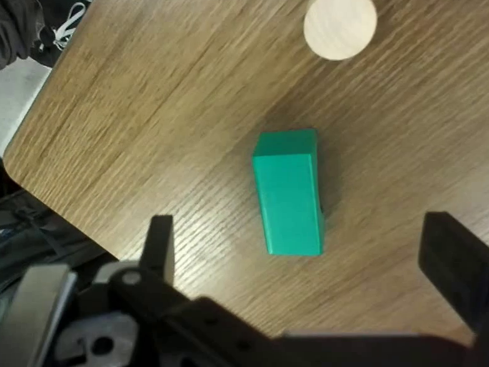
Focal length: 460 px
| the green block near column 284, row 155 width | 29 millimetres |
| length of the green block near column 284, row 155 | 64 millimetres |
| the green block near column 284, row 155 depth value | 213 millimetres |
